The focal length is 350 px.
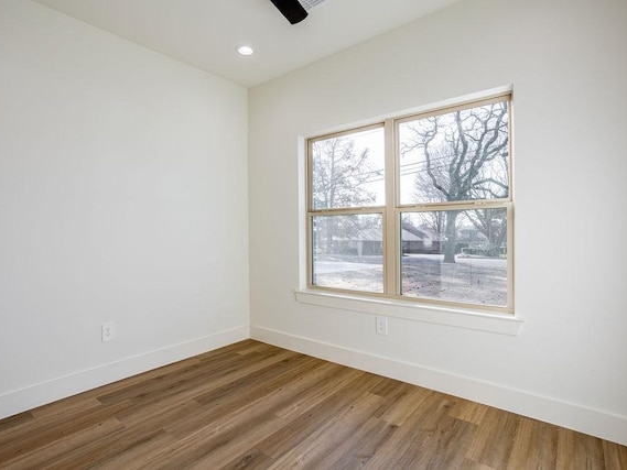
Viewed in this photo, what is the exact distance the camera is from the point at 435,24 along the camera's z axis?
8.09 feet

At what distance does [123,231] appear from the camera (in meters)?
2.70

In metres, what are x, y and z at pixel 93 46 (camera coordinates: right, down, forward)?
(-1.62, -1.38, 2.52)

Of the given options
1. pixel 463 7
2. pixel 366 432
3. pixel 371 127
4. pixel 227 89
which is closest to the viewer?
pixel 366 432

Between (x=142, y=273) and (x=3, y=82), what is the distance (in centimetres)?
154

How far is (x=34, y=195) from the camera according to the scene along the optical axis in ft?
7.34

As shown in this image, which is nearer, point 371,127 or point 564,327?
point 564,327

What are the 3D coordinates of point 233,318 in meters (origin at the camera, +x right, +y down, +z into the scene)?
(-0.83, 0.86, 3.54)

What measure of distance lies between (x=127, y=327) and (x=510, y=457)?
8.73 ft

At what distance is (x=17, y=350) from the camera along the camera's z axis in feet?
7.08

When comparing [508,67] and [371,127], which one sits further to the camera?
[371,127]

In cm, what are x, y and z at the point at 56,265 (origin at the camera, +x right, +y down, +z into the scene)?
(-176, 21, 233)

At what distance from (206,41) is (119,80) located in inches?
29.4

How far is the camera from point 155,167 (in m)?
2.90

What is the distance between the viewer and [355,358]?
9.56 ft

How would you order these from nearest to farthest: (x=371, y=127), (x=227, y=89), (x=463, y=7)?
(x=463, y=7) → (x=371, y=127) → (x=227, y=89)

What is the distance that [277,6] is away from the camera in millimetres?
2209

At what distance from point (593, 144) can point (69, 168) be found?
3268mm

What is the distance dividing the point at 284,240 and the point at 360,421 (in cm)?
177

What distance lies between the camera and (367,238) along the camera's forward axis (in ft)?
9.88

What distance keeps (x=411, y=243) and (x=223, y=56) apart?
2256 millimetres

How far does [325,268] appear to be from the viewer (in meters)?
3.30

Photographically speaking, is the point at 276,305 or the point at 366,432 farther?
the point at 276,305
